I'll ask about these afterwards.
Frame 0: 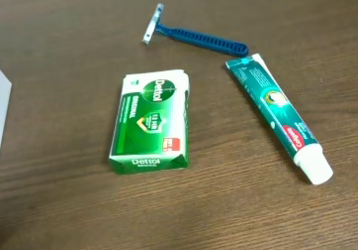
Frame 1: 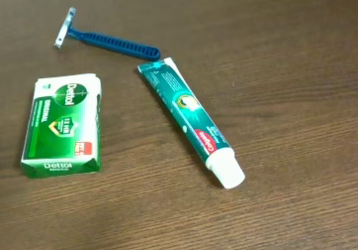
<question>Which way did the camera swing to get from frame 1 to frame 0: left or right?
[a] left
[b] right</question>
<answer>[a]</answer>
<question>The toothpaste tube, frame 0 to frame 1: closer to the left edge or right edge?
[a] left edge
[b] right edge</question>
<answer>[a]</answer>
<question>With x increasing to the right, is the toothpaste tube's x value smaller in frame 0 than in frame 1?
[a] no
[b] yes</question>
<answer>[a]</answer>
